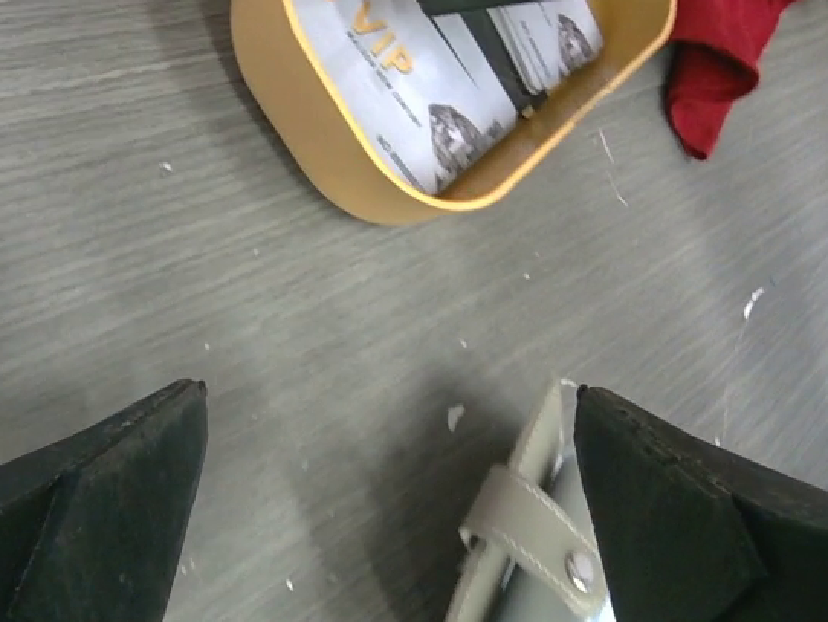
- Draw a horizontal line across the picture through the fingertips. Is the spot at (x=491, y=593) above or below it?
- Below.
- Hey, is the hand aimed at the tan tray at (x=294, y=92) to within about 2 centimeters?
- No.
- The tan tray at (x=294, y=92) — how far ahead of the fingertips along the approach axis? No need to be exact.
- 0.08 meters.
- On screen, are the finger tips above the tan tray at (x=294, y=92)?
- No.
